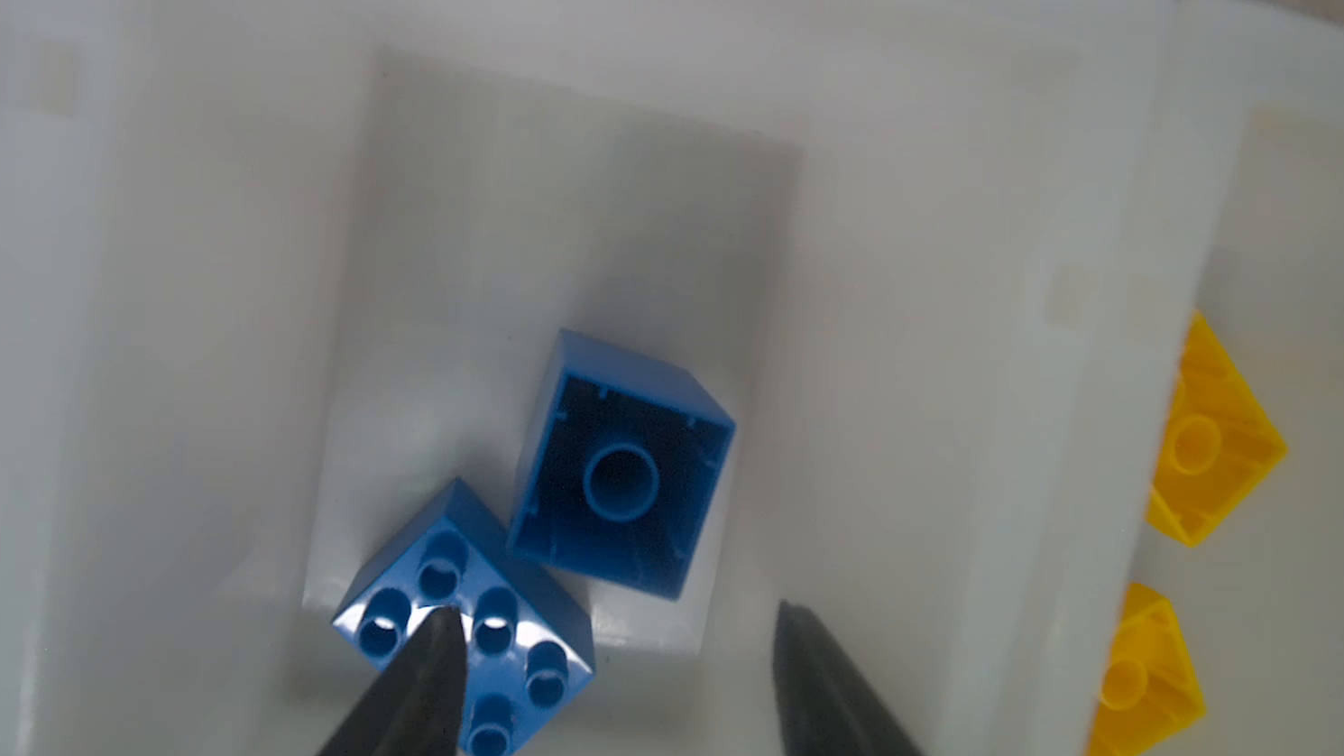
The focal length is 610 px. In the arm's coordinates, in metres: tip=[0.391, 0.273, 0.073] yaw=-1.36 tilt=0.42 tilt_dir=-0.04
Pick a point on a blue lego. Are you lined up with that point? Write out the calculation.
Blue lego: at (631, 432)
Going straight down, the gripper lands at: (629, 595)
Gap right in the image ≈ 0.001 m
Gap up in the image ≈ 0.026 m
Image right, in the arm's axes = (cos(yaw), sin(yaw)) = (cos(-1.36), sin(-1.36)) = (0.209, -0.978)
Image up, in the arm's axes = (-sin(yaw), cos(yaw)) = (0.978, 0.209)
Move = gap right × image right + gap up × image up = 0.001 × (0.209, -0.978) + 0.026 × (0.978, 0.209) = (0.026, 0.004) m
Goal = tip + move = (0.391, 0.273) + (0.026, 0.004) = (0.417, 0.277) m
Length of the move = √(0.026² + 0.004²) = 0.026 m
Lined up (within 0.02 m)? 0.026 ≥ 0.02, so no
